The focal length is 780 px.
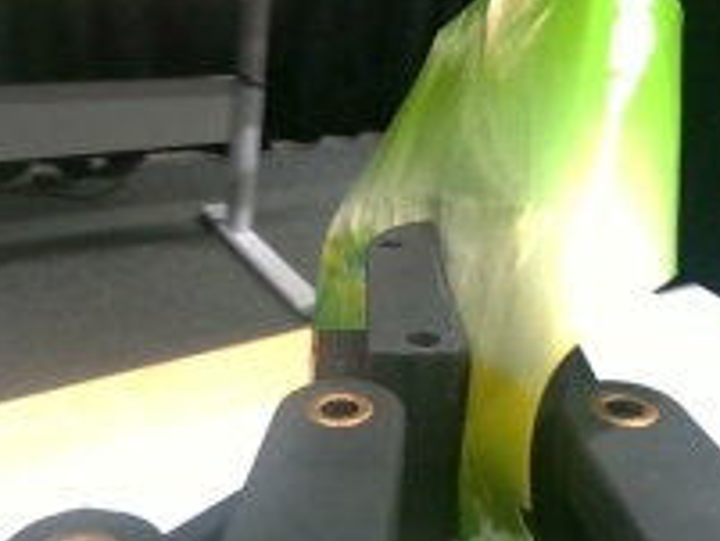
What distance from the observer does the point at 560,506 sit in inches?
2.98

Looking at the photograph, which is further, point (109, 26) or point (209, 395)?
point (109, 26)

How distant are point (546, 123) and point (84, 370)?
140.5cm

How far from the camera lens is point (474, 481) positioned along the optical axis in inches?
3.42

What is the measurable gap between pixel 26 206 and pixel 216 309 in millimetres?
611

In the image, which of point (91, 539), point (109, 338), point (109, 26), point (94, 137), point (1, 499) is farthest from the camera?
point (109, 26)

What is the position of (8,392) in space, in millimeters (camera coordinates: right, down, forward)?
(-586, 205, 1309)

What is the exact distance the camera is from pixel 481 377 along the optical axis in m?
0.09

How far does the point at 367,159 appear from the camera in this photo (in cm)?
243.8

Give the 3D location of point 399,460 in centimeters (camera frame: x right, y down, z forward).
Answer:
(0.4, 1.7, 6.9)

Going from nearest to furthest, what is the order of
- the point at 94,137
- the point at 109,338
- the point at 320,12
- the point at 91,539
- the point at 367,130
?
the point at 91,539
the point at 109,338
the point at 94,137
the point at 320,12
the point at 367,130

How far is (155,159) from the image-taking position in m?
2.25

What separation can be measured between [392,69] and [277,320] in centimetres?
105.1

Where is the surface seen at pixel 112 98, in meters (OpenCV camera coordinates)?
(-0.505, -0.351, 1.634)

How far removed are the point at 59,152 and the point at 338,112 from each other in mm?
941

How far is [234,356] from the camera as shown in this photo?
426 millimetres

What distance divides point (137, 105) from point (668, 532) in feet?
5.66

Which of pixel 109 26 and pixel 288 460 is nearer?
pixel 288 460

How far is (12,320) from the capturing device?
1.49 metres

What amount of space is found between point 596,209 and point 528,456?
0.089ft

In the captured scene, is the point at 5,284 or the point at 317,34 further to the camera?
the point at 317,34

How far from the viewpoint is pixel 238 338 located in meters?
1.54

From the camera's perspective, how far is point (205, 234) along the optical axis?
74.66 inches
